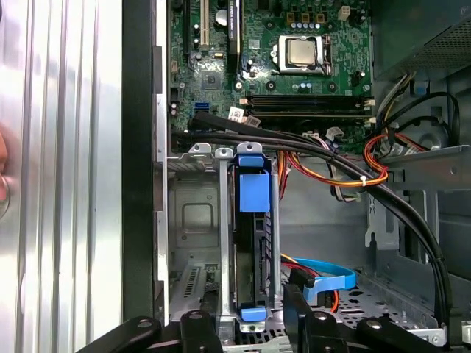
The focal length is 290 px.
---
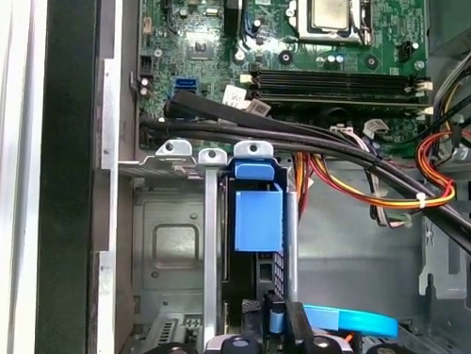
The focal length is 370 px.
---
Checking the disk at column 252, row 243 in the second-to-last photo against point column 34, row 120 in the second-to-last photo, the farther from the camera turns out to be point column 34, row 120 in the second-to-last photo.
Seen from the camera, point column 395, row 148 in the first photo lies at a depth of 0.33 m.
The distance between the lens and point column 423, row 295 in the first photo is 0.27 m.
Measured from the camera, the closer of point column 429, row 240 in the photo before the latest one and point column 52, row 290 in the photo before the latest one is point column 429, row 240 in the photo before the latest one.
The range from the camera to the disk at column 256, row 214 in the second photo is 0.16 m.
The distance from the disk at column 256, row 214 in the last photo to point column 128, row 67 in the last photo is 0.17 m.
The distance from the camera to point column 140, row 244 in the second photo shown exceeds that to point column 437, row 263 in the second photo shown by 0.04 m.
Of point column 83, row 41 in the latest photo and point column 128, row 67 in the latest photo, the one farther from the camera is point column 128, row 67 in the latest photo.
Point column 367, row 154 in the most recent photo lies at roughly 0.25 m from the camera.
